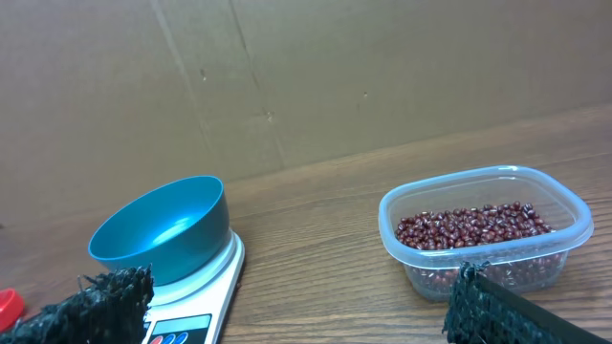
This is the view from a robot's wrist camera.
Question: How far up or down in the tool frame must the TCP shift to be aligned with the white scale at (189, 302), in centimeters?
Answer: down: 20.2

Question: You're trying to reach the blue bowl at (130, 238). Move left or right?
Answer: left

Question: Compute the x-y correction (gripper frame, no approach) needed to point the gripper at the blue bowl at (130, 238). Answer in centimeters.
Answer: left: 23.5 / down: 18.5

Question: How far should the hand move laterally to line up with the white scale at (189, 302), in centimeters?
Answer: left: 12.6

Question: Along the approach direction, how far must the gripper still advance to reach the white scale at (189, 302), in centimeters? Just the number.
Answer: 17.6

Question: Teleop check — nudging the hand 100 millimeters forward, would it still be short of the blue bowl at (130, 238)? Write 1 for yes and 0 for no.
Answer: 1

